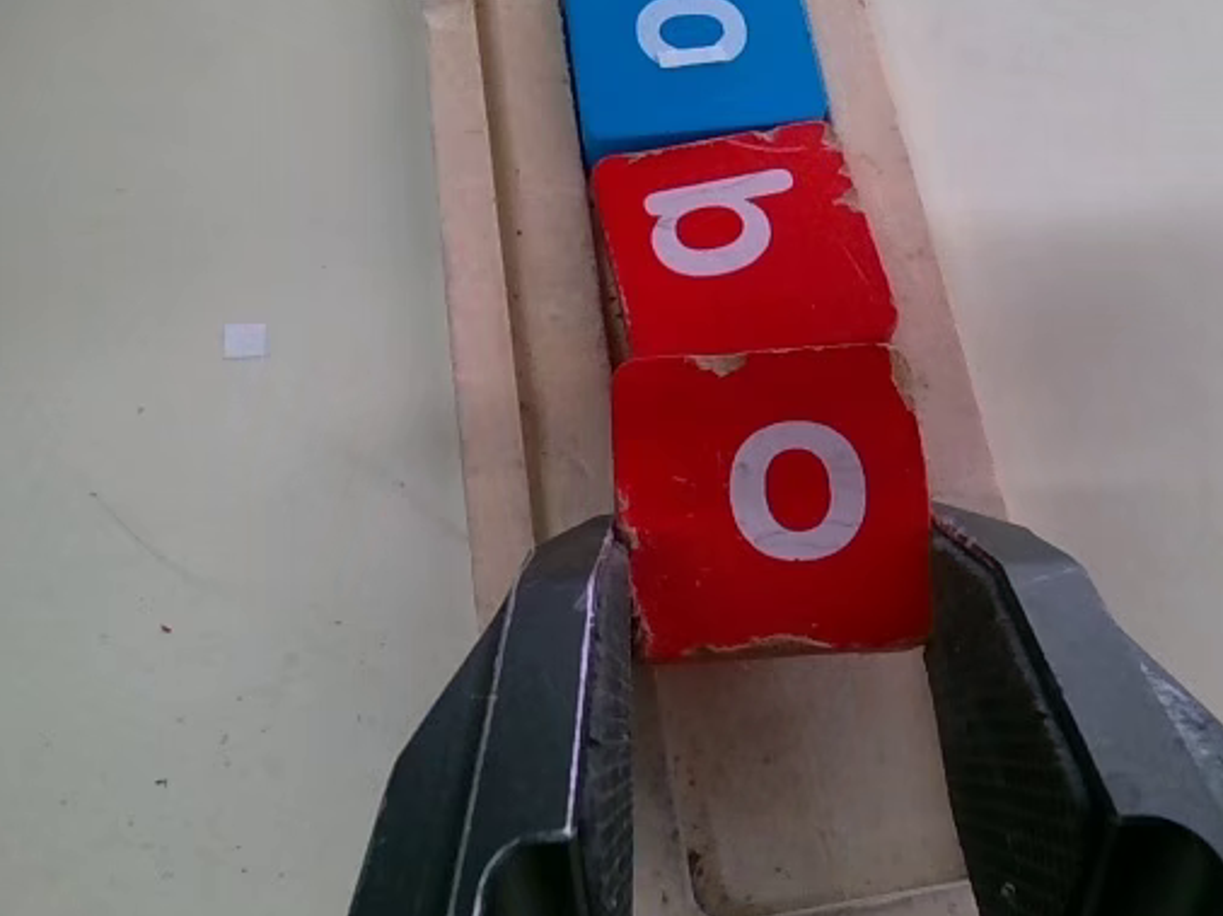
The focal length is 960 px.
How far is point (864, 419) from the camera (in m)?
0.095
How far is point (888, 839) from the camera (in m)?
0.097
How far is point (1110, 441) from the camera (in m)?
0.114
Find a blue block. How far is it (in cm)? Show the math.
Location: (687, 32)
Endpoints: (571, 59), (806, 13)
Size in the image = sqrt((806 - 571)^2 + (59 - 13)^2) = 239 px
Actual size ≈ 3.2 cm
Depth = focal length * actual size / size in the image = 960 * 3.2 / 239 = 12.9 cm
